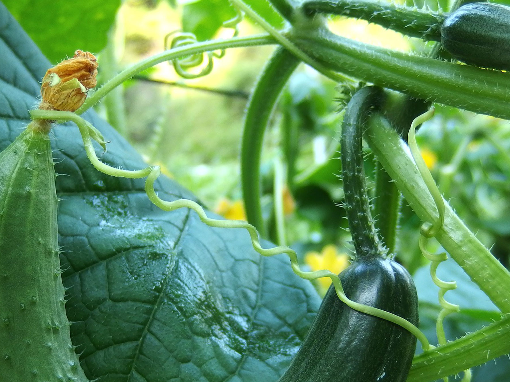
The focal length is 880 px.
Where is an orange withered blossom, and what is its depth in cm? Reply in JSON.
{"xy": [69, 82], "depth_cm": 31.3}
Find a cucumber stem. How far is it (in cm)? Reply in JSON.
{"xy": [259, 126], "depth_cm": 41.2}
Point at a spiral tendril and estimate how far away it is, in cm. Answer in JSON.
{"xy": [197, 57], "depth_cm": 40.4}
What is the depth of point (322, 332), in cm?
31.8
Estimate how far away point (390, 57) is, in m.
0.345
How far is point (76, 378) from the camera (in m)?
0.324
